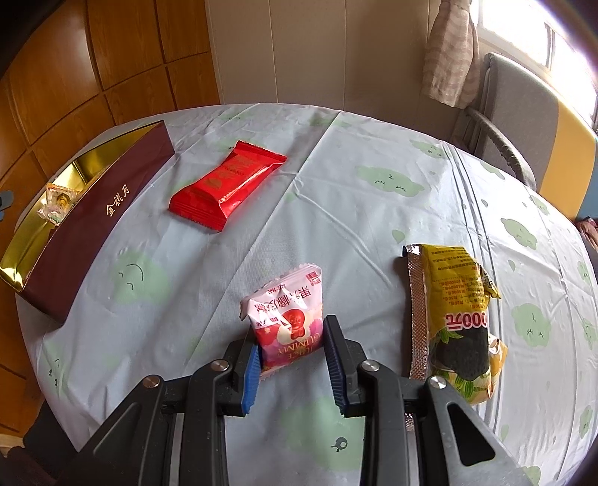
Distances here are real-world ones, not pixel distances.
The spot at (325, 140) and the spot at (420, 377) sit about 10 inches from each other.
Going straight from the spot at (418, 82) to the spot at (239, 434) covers 52 inches.
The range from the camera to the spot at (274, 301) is 4 inches.
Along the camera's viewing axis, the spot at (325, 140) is 10 inches out.
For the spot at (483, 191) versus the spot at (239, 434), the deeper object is the spot at (483, 191).
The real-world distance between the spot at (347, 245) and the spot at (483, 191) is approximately 9 inches.
